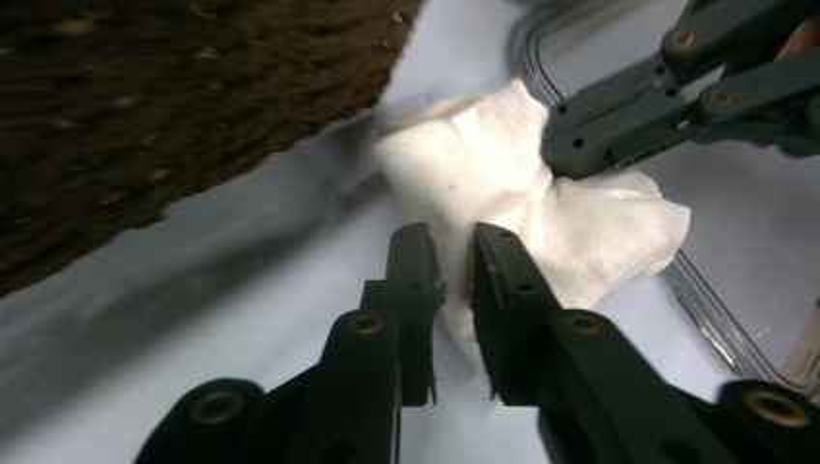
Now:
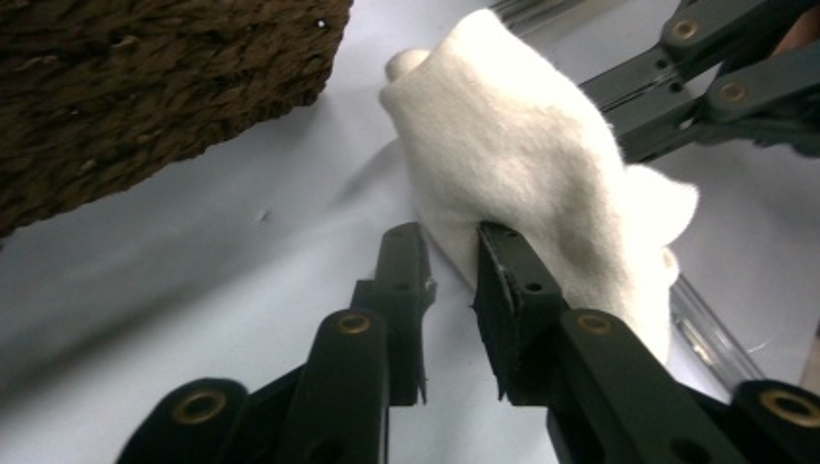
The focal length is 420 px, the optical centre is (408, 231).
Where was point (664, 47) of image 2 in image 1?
[663, 55]
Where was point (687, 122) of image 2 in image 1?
[684, 123]
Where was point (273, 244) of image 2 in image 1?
[343, 215]
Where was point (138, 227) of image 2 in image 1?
[244, 199]
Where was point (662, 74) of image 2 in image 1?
[660, 79]
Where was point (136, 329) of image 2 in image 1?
[246, 275]
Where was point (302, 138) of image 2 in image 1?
[363, 130]
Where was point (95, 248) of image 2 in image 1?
[215, 214]
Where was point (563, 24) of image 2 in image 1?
[588, 25]
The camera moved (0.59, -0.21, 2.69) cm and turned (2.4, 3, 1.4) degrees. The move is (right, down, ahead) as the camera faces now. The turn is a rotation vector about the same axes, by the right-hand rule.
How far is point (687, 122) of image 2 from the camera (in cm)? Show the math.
In image 1: (684, 123)
Lens distortion: small
Without the rotation = (684, 123) rotated by (-2.4, -3, -1.4) degrees = (649, 139)
Parallax in x = 649 − 687 = -38 px
Pixels from centre = 649 − 408 = 241 px
Depth = (focal length × move right − pixels from centre × move ahead) / parallax = (420 × 0.59 − 241 × 2.69) / (-38) = (247.8 − 648.29) / (-38) = -400.49 / (-38) = 10.5 cm
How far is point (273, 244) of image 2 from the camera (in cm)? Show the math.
In image 1: (343, 215)
Lens distortion: small
Without the rotation = (343, 215) rotated by (-2.4, -3, -1.4) degrees = (320, 234)
Parallax in x = 320 − 273 = 47 px
Pixels from centre = 320 − 408 = -88 px
Depth = (focal length × move right − pixels from centre × move ahead) / parallax = (420 × 0.59 − (-88) × 2.69) / 47 = (247.8 − (-236.72)) / 47 = 484.52 / 47 = 10.3 cm
